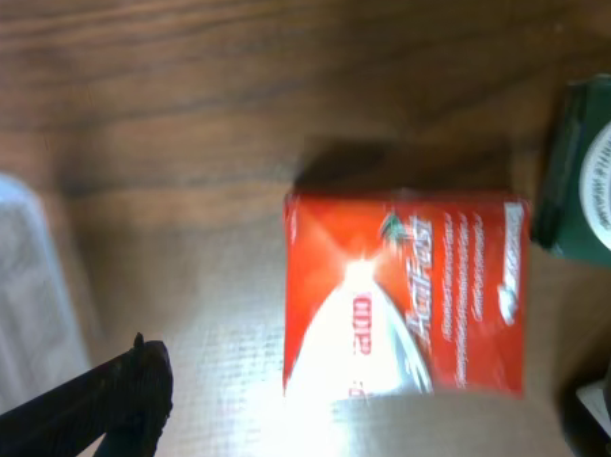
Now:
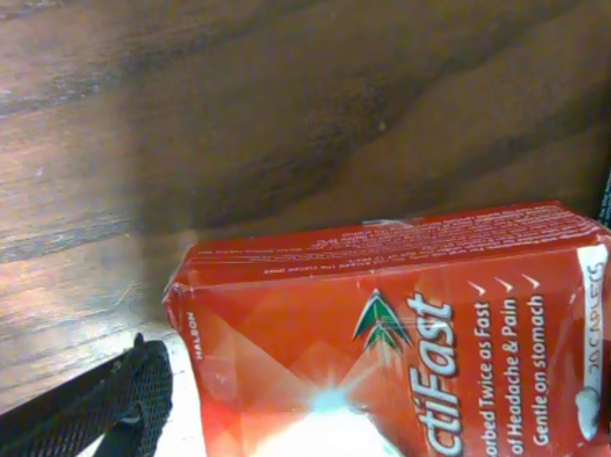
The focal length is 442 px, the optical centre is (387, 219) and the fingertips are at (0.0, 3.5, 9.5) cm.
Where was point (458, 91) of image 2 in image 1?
[457, 121]
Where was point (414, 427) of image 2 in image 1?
[405, 292]
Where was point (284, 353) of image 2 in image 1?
[340, 239]
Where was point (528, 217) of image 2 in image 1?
[488, 196]
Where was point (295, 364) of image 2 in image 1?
[345, 246]
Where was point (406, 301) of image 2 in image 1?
[408, 217]
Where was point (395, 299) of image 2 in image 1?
[403, 215]
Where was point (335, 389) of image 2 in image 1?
[364, 263]
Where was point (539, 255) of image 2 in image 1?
[483, 203]
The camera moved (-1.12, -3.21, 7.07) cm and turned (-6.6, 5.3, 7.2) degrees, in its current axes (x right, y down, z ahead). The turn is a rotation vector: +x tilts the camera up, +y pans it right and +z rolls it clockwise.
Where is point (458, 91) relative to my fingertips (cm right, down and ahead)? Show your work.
Match in image 1: (457, 121)
Lens distortion: small
Without the rotation = (457, 121) rotated by (6.6, -5.3, -7.2) degrees = (401, 61)
Shift in x = 401 − 458 = -57 px
Pixels from centre = 401 − 387 = 14 px
Depth = (focal length × move right − pixels from centre × move ahead) / shift = (442 × (-1.12) − 14 × 7.07) / (-57) = (-495.04 − 98.98) / (-57) = -594.02 / (-57) = 10.4 cm
Right of the camera = (x − centre x) × depth / focal length = (458 − 387) × 10.4 / 442 = 1.7 cm
Down from the camera = (y − centre y) × depth / focal length = (91 − 219) × 10.4 / 442 = -3.0 cm
From the fingertips = (right, down, depth) − fingertips = (1.7, -3.0, 10.4) − (0.0, 3.5, 9.5) = (1.7, -6.5, 0.9) cm
Between the fingers? no
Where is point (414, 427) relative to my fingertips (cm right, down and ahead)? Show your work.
Match in image 1: (405, 292)
Lens distortion: small
Without the rotation = (405, 292) rotated by (6.6, -5.3, -7.2) degrees = (370, 240)
Shift in y = 240 − 427 = -187 px
Pixels from centre = 240 − 219 = 21 px
Depth = (focal length × move down − pixels from centre × move ahead) / shift = (442 × (-3.21) − 21 × 7.07) / (-187) = (-1418.82 − 148.47) / (-187) = -1567.29 / (-187) = 8.4 cm
Right of the camera = (x − centre x) × depth / focal length = (414 − 387) × 8.4 / 442 = 0.5 cm
Down from the camera = (y − centre y) × depth / focal length = (427 − 219) × 8.4 / 442 = 4.0 cm
From the fingertips = (right, down, depth) − fingertips = (0.5, 4.0, 8.4) − (0.0, 3.5, 9.5) = (0.5, 0.5, -1.1) cm
Between the fingers? yes
